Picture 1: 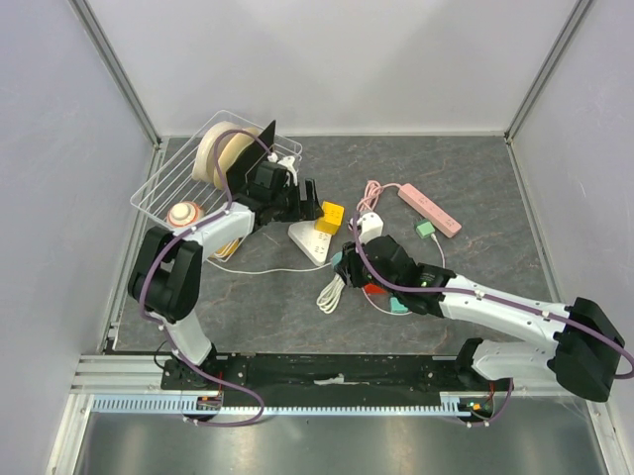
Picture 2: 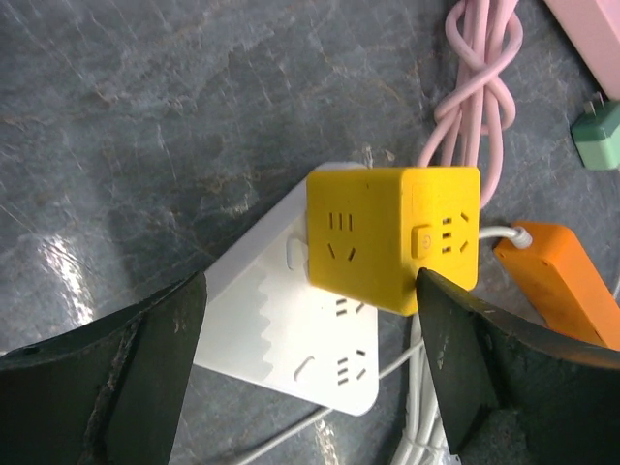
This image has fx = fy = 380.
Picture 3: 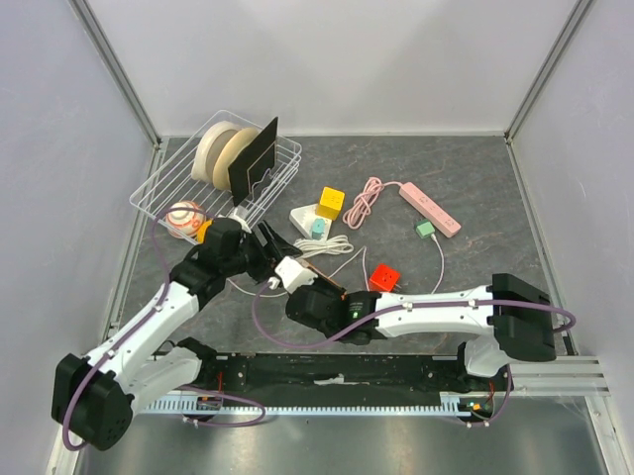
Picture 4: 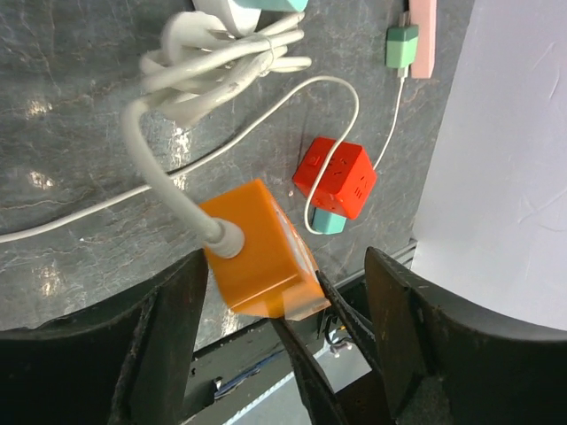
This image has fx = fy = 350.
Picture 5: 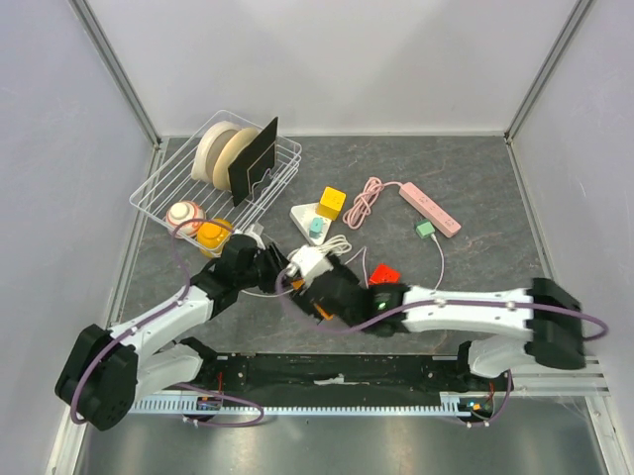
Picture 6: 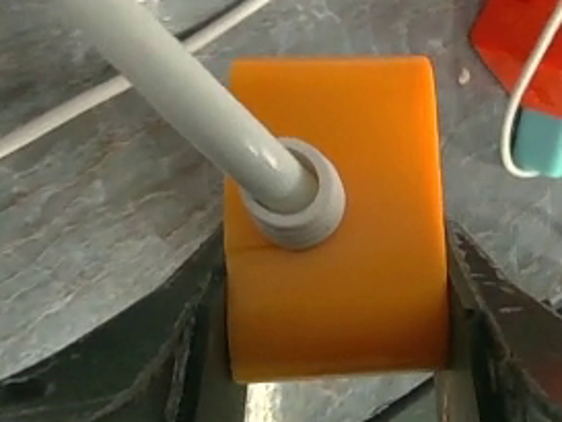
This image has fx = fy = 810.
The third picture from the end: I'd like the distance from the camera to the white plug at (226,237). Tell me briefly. Estimated at 12.4 cm.
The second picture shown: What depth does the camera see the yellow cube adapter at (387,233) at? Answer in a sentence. The camera is 15.0 cm from the yellow cube adapter at (387,233).
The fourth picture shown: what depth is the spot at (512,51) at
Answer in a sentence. The spot at (512,51) sits about 65.1 cm away.
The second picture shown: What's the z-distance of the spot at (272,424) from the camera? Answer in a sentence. The spot at (272,424) sits about 24.1 cm away.
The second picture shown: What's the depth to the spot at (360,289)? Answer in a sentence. I'd estimate 16.6 cm.
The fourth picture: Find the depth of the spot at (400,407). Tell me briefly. Maybe 10.0 cm.
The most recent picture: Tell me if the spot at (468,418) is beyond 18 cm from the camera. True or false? false
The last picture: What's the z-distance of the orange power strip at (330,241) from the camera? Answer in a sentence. That's 11.6 cm.
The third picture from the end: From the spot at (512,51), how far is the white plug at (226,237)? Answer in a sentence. That's roughly 76.0 cm.
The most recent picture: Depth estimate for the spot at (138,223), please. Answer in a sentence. The depth is 22.3 cm.
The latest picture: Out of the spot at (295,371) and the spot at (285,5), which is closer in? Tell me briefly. The spot at (295,371), by the look of it.
